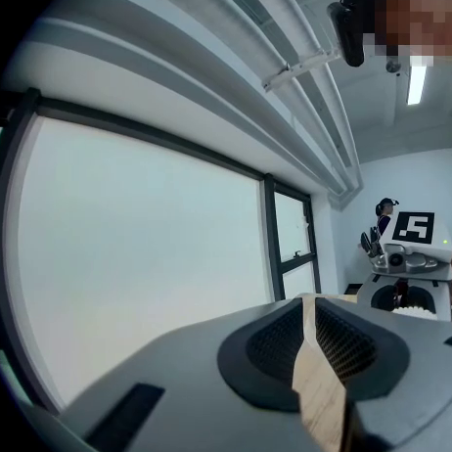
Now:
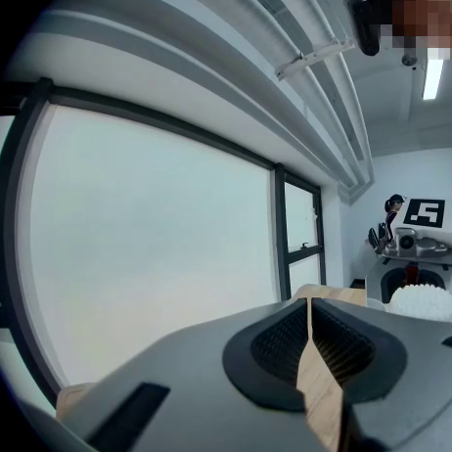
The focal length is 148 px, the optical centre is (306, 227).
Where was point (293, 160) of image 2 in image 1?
[282, 170]
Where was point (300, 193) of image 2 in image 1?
[291, 201]
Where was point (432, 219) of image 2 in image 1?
[422, 234]
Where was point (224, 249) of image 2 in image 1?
[216, 263]
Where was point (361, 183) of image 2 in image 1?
[350, 189]
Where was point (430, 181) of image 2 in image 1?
[418, 183]
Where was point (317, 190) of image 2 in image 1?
[307, 198]
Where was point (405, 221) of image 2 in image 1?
[394, 237]
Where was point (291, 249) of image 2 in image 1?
[283, 259]
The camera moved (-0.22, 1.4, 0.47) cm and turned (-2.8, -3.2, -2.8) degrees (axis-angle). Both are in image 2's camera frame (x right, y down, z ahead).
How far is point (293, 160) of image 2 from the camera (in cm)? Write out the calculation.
Same point in image 1: (282, 170)
Lens distortion: small
Corrected for the turn = (282, 170) rotated by (2.8, 3.2, 2.8) degrees = (293, 161)
Parallax in y = 161 − 160 = 1 px, too small to triangulate
Depth by eye ≈ 127.4 cm
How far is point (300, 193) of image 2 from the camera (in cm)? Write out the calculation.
Same point in image 1: (291, 201)
Lens distortion: small
Corrected for the turn = (291, 201) rotated by (2.8, 3.2, 2.8) degrees = (301, 193)
Parallax in x = 301 − 300 = 1 px, too small to triangulate
Depth by eye ≈ 177.7 cm
